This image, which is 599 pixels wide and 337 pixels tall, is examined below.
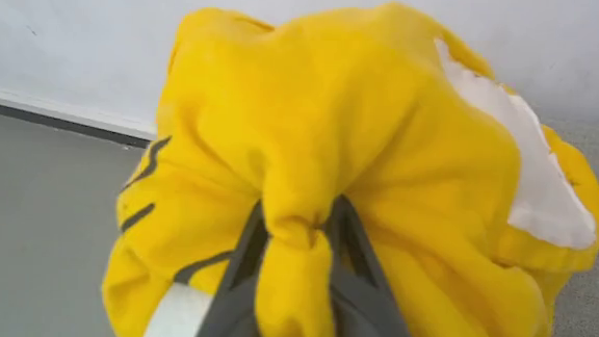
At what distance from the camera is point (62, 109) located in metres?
1.029

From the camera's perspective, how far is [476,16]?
45.6 cm

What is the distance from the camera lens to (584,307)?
320mm

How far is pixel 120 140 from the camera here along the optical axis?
1.030 metres

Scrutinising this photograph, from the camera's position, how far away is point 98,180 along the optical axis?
990 millimetres

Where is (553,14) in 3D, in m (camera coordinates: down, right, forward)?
(-0.131, 0.216, 0.420)

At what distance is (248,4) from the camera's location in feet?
1.892

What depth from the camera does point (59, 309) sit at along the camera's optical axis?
2.765ft

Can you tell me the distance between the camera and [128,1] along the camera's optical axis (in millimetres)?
671

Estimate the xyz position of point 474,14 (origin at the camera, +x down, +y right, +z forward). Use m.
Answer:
(-0.141, 0.160, 0.455)

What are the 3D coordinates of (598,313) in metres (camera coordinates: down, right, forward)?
(0.091, 0.186, 0.316)

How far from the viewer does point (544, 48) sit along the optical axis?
1.478ft
